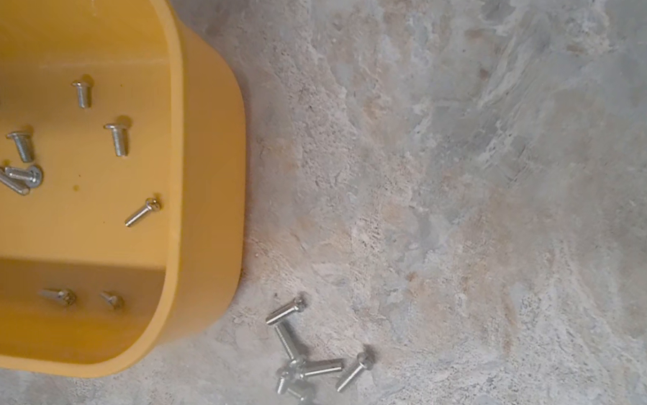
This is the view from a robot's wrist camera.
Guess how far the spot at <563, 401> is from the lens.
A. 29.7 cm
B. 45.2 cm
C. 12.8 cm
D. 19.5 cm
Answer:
D. 19.5 cm
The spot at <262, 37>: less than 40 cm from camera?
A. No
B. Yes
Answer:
B. Yes
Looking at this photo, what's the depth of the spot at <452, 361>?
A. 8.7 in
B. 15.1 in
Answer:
A. 8.7 in
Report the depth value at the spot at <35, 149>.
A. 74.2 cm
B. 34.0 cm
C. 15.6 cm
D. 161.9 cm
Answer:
B. 34.0 cm
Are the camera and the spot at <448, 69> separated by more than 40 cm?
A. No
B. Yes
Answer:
A. No
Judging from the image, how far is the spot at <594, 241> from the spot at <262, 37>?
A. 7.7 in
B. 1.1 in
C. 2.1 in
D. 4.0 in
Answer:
A. 7.7 in
